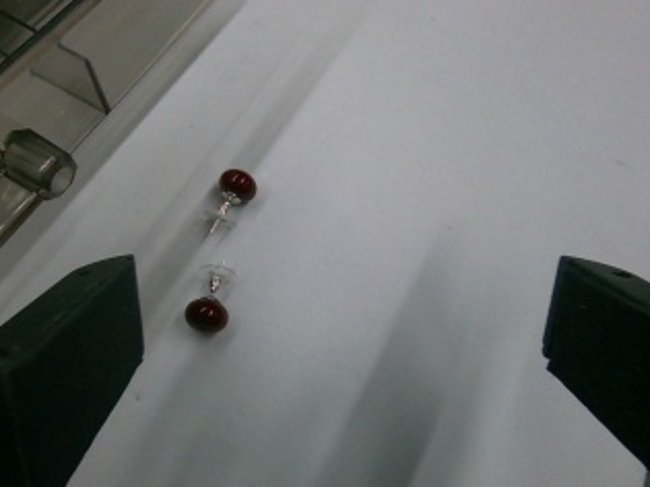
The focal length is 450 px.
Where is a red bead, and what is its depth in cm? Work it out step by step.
Position in the image: (205, 312)
Opposite edges: (193, 302), (221, 329)
Size in the image = √((221 − 193)² + (329 − 302)²) = 39 px
Real size ≈ 1.0 cm
Depth = focal length × real size ÷ size in the image = 450 × 1.0 ÷ 39 = 11.5 cm
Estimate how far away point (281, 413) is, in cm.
11.9
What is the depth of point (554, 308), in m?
0.09
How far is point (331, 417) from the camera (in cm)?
12.0
